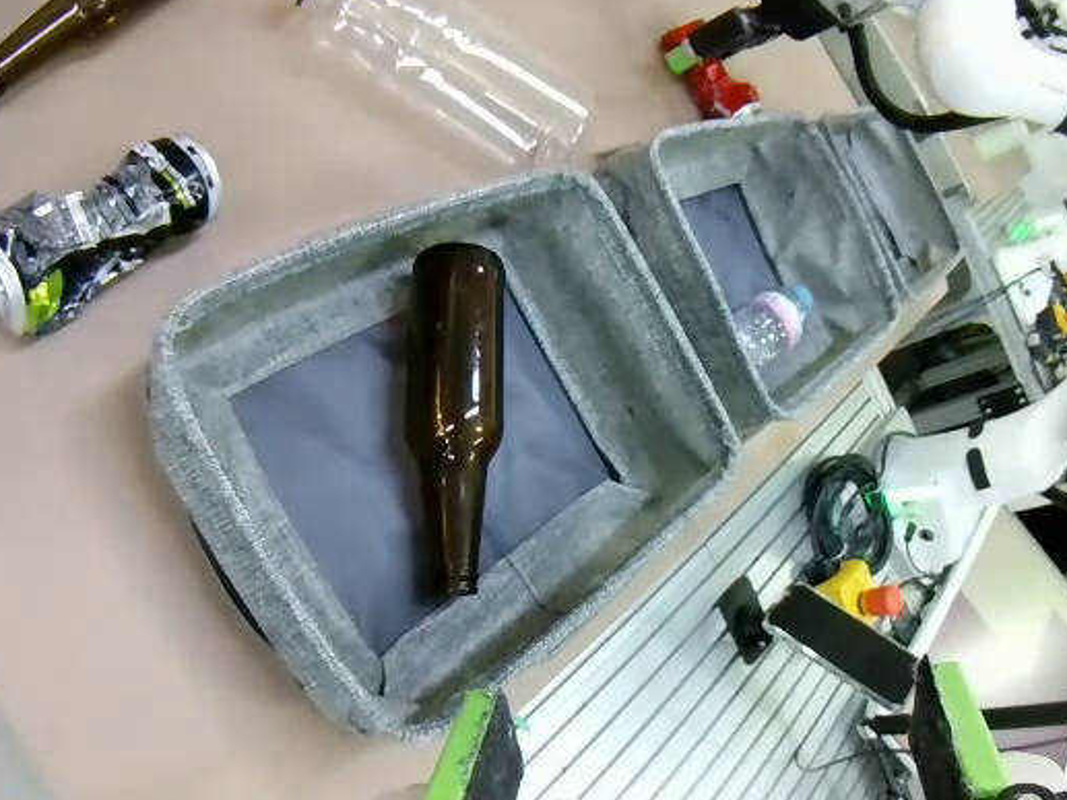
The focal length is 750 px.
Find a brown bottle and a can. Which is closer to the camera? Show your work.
Brown bottle: at (455, 326), depth ≈ 39.9 cm
Can: at (52, 250), depth ≈ 27.3 cm
Depths: 27.3 < 39.9
Closer to the camera: can
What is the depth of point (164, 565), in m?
0.325
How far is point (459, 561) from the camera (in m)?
0.396
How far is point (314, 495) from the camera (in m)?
0.372
